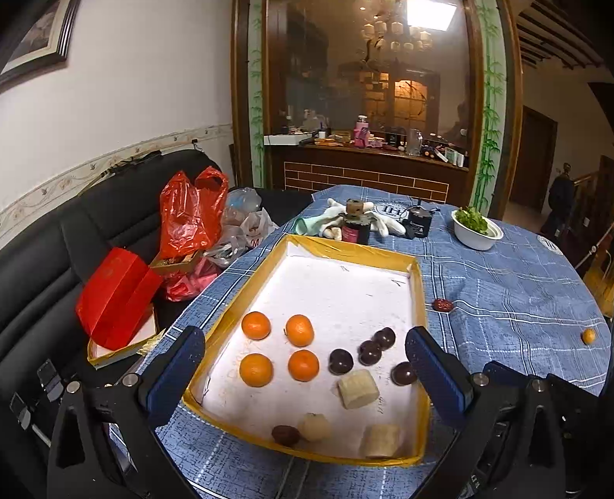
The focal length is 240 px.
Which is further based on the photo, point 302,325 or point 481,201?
point 481,201

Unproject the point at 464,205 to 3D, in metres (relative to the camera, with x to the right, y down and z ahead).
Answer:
(0.899, -0.261, 1.130)

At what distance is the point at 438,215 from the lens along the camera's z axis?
610mm

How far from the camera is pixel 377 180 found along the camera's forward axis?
48.46 inches

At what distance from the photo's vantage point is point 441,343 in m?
0.264

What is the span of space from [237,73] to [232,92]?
0.485ft

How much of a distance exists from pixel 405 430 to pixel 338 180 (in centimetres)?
128.5

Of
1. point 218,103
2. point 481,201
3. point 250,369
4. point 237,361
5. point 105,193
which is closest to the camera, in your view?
point 250,369

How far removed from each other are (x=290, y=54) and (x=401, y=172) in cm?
109.2

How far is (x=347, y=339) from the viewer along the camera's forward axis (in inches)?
11.04

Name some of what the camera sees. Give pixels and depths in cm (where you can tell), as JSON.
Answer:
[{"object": "black sofa", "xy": [31, 276]}, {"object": "tray", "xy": [348, 247], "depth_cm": 40.4}, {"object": "dark jar", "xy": [356, 226], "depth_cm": 44.9}]

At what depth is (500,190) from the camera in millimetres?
1053

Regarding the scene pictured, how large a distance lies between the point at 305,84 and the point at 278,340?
157.4 cm

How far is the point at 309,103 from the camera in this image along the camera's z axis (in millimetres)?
1364

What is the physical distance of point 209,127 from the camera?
4.892ft

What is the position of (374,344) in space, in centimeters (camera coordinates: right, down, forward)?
(7.7, 10.7, 24.8)

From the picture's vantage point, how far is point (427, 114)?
1.101m

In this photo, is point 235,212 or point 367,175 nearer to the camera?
point 235,212
